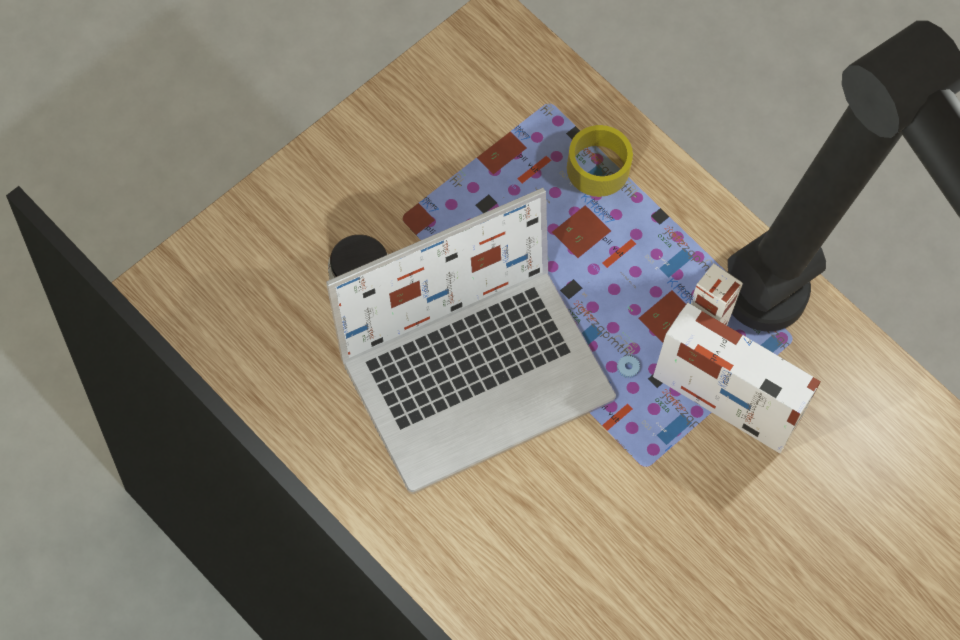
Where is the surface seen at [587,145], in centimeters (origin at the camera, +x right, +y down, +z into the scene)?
(15.7, -25.5, 286.2)

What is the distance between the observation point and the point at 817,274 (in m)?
2.686

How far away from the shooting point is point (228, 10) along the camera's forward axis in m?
3.815

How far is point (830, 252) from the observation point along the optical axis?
11.964 feet

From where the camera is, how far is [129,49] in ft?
12.374

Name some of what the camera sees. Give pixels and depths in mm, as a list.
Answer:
- gear (631,362): 2724 mm

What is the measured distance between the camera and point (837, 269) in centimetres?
363.3

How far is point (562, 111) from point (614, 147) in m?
0.100

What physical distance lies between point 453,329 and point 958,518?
2.414 ft

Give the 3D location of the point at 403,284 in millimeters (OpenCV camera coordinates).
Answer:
(-102, -47, 2620)

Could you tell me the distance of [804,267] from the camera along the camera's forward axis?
2.624 meters

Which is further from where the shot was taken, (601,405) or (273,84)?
(273,84)

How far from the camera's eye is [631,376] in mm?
2721

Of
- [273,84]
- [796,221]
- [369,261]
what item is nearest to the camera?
[796,221]

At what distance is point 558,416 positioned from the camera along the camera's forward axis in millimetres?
2684

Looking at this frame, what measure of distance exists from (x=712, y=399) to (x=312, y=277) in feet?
1.927

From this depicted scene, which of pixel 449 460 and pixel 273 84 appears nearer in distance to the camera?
pixel 449 460

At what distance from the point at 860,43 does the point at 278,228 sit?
1.518 m
